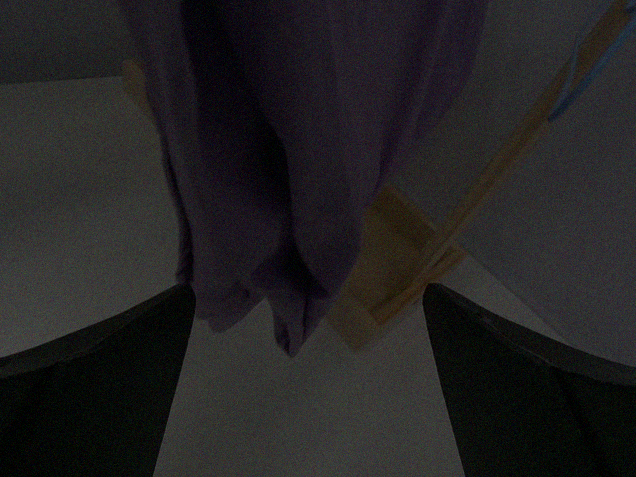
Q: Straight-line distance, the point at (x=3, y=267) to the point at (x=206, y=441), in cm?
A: 27.1 centimetres.
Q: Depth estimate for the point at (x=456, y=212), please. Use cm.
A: 40.3 centimetres.
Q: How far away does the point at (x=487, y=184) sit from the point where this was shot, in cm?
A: 36.9 centimetres.
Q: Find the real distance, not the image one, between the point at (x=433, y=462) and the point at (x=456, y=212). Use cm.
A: 26.3 centimetres.
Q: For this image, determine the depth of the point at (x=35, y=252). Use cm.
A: 41.2 centimetres.
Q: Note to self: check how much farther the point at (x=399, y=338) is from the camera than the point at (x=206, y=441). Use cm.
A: 14.9 centimetres.
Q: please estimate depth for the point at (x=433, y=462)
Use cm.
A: 40.4 centimetres.
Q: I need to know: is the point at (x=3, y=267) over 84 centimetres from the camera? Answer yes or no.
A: No.
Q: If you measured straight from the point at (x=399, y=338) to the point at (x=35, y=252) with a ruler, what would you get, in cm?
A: 43.1 centimetres.
